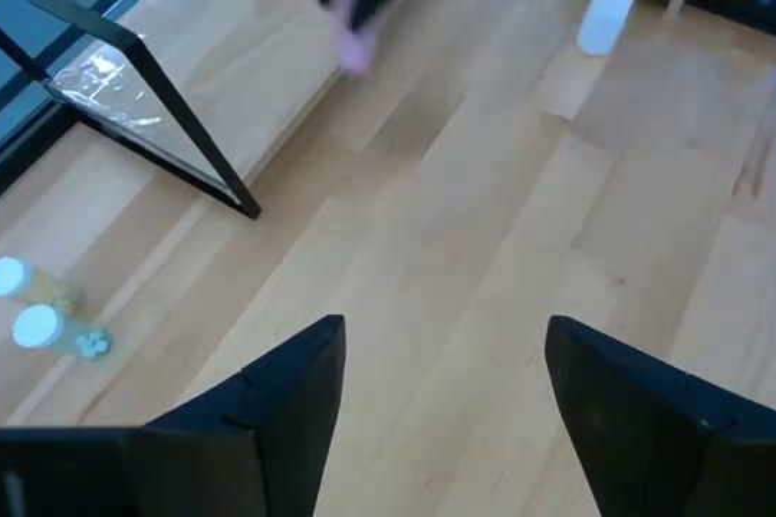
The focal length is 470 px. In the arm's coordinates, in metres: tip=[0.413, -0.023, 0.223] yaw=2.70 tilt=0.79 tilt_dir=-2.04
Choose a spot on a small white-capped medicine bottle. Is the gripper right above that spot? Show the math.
Small white-capped medicine bottle: pixel (45, 329)
Where the gripper would land: (408, 434)
Error right in the picture ≈ -0.225 m
Error up in the picture ≈ 0.054 m
Picture right, in the arm's axes = (cos(yaw), sin(yaw)) = (cos(2.70), sin(2.70)) = (-0.904, 0.427)
Picture up, in the arm's axes = (-sin(yaw), cos(yaw)) = (-0.427, -0.904)
Move = error right × picture right + error up × picture up = -0.225 × (-0.904, 0.427) + 0.054 × (-0.427, -0.904) = (0.180, -0.145) m
Goal = tip + move = (0.413, -0.023) + (0.180, -0.145) = (0.593, -0.168) m
Length of the move = √(0.180² + (-0.145)²) = 0.231 m
Lined up (within 0.02 m)? 0.231 ≥ 0.02, so no
